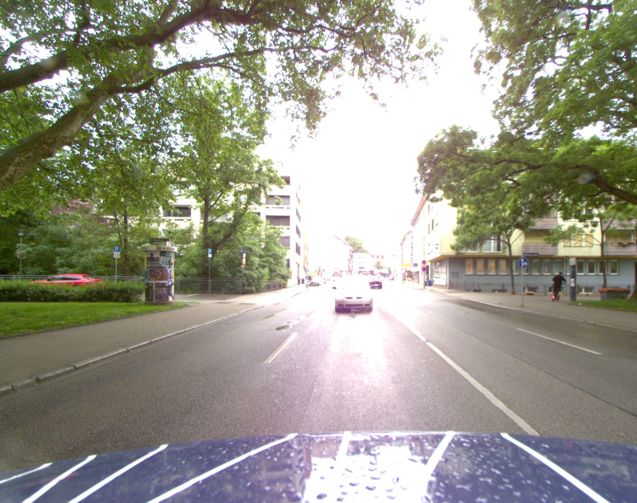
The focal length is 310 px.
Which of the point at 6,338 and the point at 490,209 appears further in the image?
the point at 490,209

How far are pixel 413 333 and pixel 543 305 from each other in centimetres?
1185

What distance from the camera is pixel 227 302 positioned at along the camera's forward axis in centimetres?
1929

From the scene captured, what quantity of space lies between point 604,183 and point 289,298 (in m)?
21.0

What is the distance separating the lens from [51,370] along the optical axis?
5808mm

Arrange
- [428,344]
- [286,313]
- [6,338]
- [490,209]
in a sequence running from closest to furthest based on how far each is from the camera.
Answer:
[428,344] → [6,338] → [286,313] → [490,209]

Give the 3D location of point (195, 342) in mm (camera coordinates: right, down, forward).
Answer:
(-3265, 2455, 8417)

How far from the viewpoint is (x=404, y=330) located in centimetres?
879

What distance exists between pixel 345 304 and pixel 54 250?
2677cm

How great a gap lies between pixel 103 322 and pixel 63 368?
4.91 m

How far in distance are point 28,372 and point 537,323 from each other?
45.7 feet

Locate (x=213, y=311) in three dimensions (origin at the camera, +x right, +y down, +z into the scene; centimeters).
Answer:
(-485, 284, 1472)

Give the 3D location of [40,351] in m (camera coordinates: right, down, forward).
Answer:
(-5.91, 2.19, 7.04)

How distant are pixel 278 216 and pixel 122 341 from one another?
133 feet

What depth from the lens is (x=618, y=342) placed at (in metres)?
7.07

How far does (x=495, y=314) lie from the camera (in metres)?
12.3

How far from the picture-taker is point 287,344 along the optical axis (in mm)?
7613

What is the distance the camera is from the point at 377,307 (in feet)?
49.4

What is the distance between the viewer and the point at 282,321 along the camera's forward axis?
1155 centimetres

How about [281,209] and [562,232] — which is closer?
[562,232]

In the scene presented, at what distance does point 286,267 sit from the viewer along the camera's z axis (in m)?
41.1

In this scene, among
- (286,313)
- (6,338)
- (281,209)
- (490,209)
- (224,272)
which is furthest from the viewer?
(281,209)

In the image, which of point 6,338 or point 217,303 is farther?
point 217,303
